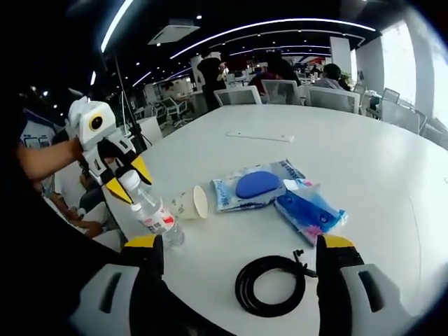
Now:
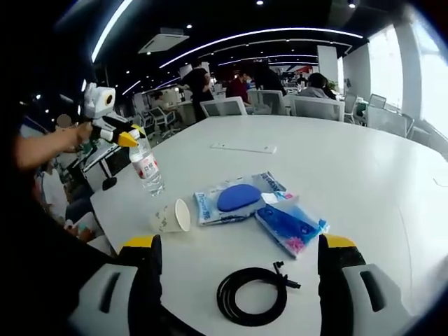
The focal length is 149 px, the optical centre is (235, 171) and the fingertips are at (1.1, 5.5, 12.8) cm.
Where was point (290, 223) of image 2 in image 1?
[309, 211]
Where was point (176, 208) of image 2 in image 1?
[194, 194]
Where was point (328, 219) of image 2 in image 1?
[346, 209]
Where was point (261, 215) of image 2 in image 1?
[281, 203]
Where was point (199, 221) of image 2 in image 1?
[217, 208]
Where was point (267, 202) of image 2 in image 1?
[288, 188]
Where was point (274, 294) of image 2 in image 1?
[292, 283]
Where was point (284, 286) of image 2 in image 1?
[303, 275]
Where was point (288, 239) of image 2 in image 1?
[308, 227]
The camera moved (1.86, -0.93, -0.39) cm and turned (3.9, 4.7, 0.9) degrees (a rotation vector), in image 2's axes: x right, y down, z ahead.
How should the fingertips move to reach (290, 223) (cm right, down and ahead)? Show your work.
Same point in image 1: (309, 211)
Lens distortion: too large to triangulate
Depth ≈ 26.7 cm
Right of the camera ≈ 10.9 cm
Down from the camera ≈ 10.4 cm
Offset = (right, down, depth) - fingertips = (10.9, 10.4, 26.7) - (1.1, 5.5, 12.8) = (9.8, 4.9, 13.9) cm
Would closing now pinch that exact spot? no
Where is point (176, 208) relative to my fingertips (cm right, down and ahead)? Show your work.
Same point in image 1: (194, 194)
Lens distortion: small
With the camera's turn undone = (194, 194) rotated by (-3.9, -4.7, -0.9) degrees = (180, 206)
Parallax in x = 180 - 176 = 4 px, too small to triangulate
Depth ≈ 30.4 cm
Right of the camera ≈ -13.1 cm
Down from the camera ≈ 8.2 cm
Offset = (right, down, depth) - fingertips = (-13.1, 8.2, 30.4) - (1.1, 5.5, 12.8) = (-14.2, 2.7, 17.6) cm
Would closing now pinch that exact spot? no
